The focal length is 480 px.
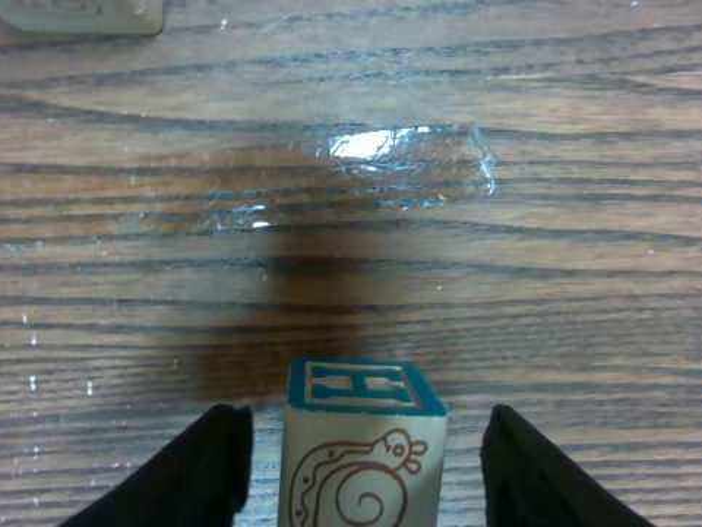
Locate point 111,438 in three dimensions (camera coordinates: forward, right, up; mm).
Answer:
(112, -57, -42)

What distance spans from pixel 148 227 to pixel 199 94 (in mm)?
32

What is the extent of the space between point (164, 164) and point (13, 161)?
0.033 metres

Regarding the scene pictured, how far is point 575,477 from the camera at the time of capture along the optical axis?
0.214 feet

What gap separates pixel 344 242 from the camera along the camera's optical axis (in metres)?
0.110

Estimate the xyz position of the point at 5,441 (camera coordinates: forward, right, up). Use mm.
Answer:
(111, -81, -42)

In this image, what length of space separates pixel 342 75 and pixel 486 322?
6.7 centimetres

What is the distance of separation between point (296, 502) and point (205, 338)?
0.145 ft

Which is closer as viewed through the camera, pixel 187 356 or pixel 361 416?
pixel 361 416

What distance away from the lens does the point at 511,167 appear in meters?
0.111

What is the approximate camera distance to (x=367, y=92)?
0.350 feet

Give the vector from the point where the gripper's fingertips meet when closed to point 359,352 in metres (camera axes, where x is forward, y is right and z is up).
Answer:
(0.019, 0.003, 0.013)

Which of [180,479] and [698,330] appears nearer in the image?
[180,479]

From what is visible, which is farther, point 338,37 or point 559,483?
point 338,37

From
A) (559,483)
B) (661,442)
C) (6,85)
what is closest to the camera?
(559,483)

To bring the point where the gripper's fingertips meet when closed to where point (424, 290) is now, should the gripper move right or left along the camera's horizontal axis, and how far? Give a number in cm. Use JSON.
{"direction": "right", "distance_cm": 1.8}

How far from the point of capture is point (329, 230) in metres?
0.110

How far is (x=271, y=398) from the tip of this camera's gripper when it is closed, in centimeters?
2.6

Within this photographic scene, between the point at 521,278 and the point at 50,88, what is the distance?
0.115m

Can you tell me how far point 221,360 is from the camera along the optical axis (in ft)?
0.367

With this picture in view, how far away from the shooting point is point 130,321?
109mm

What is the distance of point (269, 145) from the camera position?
107 millimetres

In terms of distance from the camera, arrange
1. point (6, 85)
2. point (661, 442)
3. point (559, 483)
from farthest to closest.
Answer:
point (661, 442)
point (6, 85)
point (559, 483)

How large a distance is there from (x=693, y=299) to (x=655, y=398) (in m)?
0.027

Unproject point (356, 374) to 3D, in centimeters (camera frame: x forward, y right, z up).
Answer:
(10.3, 0.1, -2.4)

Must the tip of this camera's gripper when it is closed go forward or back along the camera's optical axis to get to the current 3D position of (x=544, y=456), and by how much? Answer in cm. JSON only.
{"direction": "back", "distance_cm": 2.4}

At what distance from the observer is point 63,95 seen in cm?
10.2
